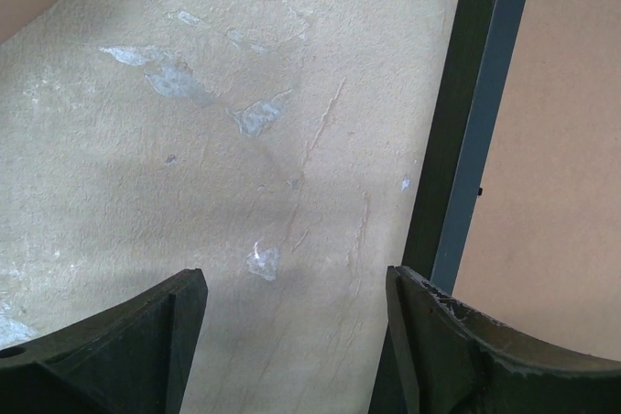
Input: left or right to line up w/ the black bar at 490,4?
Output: That's right.
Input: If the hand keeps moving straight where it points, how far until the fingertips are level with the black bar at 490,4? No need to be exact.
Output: Around 11 cm forward.
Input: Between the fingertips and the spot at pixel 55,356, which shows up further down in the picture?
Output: The spot at pixel 55,356 is further down in the picture.
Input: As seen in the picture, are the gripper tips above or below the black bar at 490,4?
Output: The gripper tips appear below the black bar at 490,4 in the picture.
